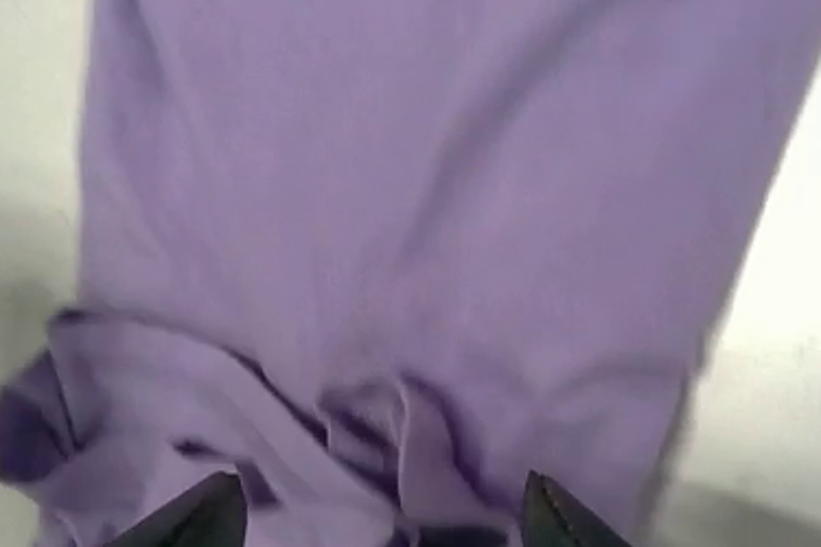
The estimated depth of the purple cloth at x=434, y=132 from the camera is 24.2cm.
